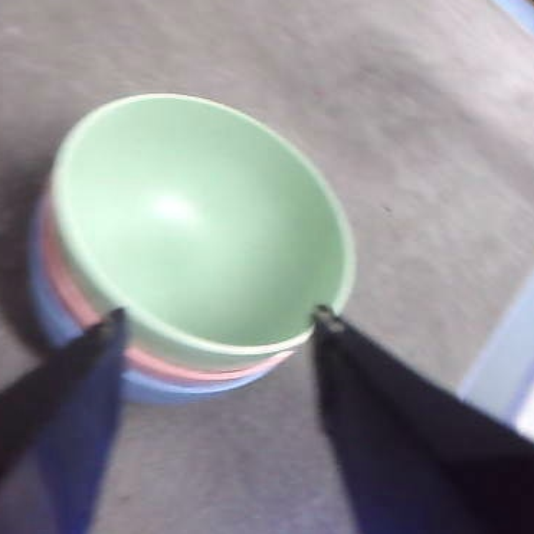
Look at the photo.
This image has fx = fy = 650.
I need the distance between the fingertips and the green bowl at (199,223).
0.273 m.
